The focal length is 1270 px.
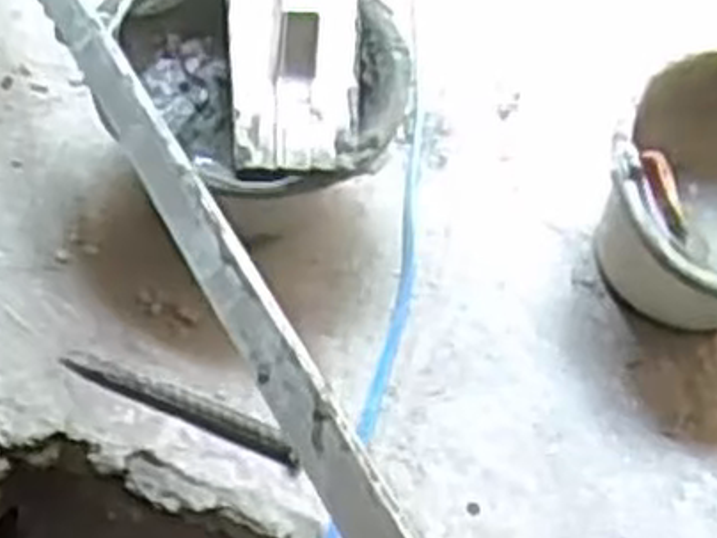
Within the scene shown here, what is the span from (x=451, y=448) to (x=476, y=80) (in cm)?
39.6

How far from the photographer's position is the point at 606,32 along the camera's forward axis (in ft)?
4.473

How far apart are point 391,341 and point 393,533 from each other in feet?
1.795

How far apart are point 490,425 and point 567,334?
12.0 cm

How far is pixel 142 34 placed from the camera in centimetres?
108.1

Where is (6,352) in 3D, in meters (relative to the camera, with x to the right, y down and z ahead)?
(-0.292, 0.069, 1.033)

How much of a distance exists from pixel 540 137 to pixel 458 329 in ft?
0.767

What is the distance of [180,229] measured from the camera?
0.761 meters

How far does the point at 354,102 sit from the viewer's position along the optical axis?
3.367 feet

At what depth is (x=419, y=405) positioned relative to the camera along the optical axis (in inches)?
43.11

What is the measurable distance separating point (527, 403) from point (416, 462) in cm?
11.4

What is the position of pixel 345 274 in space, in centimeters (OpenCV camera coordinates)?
(-1.3, 0.5, 114.4)

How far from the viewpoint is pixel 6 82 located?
1.199 meters

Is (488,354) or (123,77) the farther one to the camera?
(488,354)

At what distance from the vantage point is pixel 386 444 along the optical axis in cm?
107.0

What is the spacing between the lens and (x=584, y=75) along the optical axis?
1.315 metres

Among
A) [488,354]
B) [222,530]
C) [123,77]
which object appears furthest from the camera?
[488,354]

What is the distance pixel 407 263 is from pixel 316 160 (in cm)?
20.4

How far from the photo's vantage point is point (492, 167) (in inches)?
48.71

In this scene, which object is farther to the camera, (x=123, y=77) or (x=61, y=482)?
(x=61, y=482)

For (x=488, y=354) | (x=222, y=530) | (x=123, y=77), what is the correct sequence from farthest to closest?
(x=488, y=354), (x=222, y=530), (x=123, y=77)

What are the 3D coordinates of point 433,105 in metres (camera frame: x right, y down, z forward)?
(0.071, -0.157, 1.260)

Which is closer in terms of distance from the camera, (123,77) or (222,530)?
(123,77)
